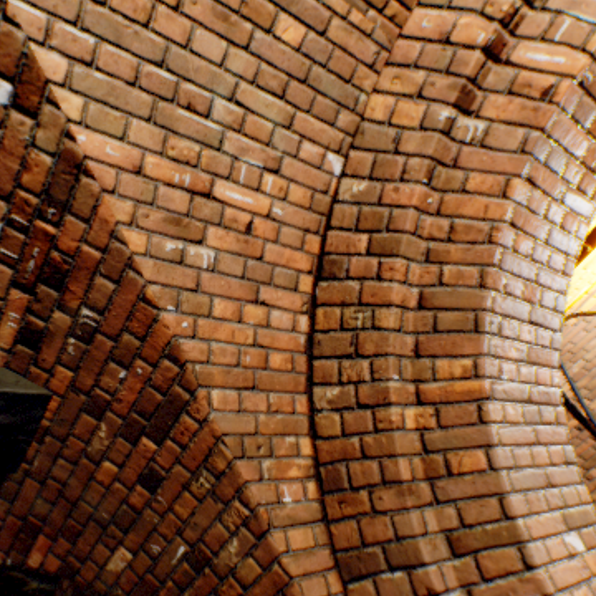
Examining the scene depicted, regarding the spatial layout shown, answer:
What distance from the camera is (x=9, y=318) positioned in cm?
198

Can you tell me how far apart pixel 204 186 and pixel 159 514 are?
1.42 m

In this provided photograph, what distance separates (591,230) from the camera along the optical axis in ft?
14.0

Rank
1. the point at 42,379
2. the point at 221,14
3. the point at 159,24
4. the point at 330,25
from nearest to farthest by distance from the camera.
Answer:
1. the point at 159,24
2. the point at 221,14
3. the point at 42,379
4. the point at 330,25

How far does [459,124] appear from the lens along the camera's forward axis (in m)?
2.25

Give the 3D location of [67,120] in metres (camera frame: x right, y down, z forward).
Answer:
(-0.76, -0.58, 1.68)

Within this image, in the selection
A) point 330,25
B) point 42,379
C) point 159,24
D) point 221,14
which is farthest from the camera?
point 330,25

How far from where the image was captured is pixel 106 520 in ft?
7.61

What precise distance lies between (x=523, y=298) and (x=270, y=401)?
3.61 feet

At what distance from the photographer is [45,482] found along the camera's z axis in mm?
2323

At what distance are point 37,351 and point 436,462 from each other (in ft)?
5.40

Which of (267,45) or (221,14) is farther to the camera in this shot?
(267,45)

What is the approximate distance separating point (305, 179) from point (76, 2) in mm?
1137

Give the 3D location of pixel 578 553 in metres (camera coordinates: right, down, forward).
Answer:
(1.01, 0.95, 2.04)

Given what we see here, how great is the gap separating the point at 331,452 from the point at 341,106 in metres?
1.50

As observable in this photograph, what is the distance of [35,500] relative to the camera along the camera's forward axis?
2374 millimetres

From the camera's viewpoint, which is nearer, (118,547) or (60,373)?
(60,373)

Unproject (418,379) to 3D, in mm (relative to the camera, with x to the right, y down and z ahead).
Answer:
(460, 336, 2186)

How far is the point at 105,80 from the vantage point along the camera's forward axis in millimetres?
1752

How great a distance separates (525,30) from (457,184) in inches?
22.1

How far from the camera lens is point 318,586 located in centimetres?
202

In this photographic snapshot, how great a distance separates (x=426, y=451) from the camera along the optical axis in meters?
2.11

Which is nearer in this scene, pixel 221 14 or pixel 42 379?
pixel 221 14
